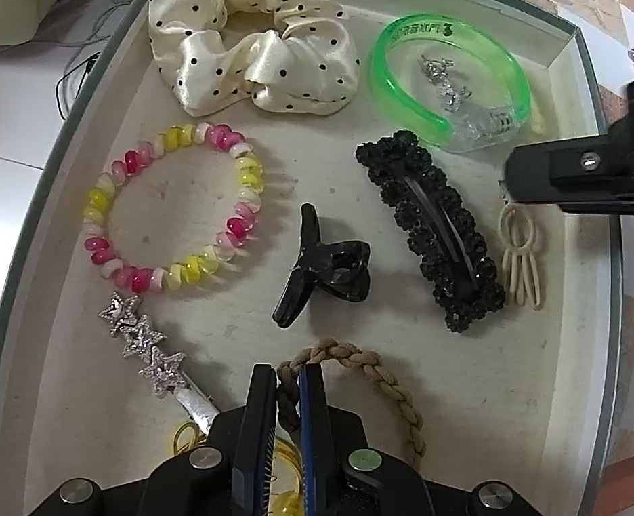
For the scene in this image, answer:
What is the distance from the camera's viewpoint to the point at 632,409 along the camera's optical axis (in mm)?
150

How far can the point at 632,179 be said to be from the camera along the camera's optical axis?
3.34 inches

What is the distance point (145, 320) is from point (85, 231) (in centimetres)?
4.4

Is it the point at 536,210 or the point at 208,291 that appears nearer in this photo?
the point at 208,291

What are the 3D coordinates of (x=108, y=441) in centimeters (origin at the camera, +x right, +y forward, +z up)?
(-7.4, 12.7, -6.6)

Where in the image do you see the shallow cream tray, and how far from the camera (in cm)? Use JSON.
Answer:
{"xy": [567, 348], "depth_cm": 14.7}

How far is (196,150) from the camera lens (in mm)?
158

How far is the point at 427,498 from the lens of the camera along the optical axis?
66 mm

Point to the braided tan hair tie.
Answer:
(389, 383)

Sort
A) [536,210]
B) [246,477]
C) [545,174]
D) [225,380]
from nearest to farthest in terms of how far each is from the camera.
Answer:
[246,477] < [545,174] < [225,380] < [536,210]

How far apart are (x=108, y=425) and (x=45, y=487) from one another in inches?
1.67

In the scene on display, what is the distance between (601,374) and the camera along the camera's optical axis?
0.123 metres

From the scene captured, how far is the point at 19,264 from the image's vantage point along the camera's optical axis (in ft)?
0.373

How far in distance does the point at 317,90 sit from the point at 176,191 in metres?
0.067

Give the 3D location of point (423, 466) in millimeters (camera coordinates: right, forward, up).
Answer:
(39, 134, -75)

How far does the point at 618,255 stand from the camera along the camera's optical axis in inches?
5.13

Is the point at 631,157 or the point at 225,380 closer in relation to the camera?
the point at 631,157

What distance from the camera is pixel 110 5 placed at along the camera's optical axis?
0.876m

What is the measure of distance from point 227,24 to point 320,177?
0.093 metres
